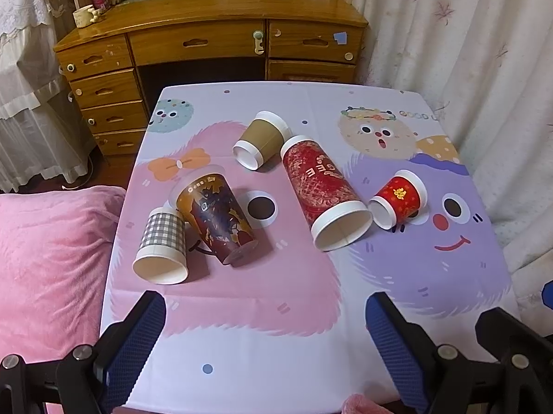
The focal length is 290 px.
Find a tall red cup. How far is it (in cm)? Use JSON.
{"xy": [337, 217], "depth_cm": 34.1}
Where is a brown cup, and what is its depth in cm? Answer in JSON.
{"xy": [203, 196], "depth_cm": 36.6}
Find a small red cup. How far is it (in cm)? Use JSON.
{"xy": [404, 196], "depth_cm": 39.3}
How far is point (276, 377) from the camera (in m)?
0.314
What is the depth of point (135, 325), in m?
0.089
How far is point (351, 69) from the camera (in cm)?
97.3
